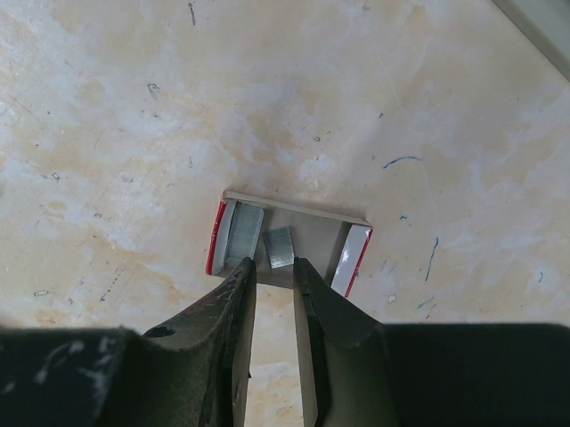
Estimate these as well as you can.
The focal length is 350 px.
How far is the surface at 450,310 from me, looking through this camera? In m, please.
around 0.188 m
Estimate the distance that separates the surface at 13,321 and the surface at 511,348. In m, please.
around 0.203 m
Which one is closer to the lens, the surface at 511,348 or the surface at 256,231, in this image?
the surface at 511,348
Please report the distance between the lens and the surface at 13,321. In m, please.
around 0.164 m
Does the surface at 321,136 or the surface at 263,298 sit farther from the camera?
the surface at 263,298
distance from camera to the surface at 284,171? In m, please.
around 0.152 m
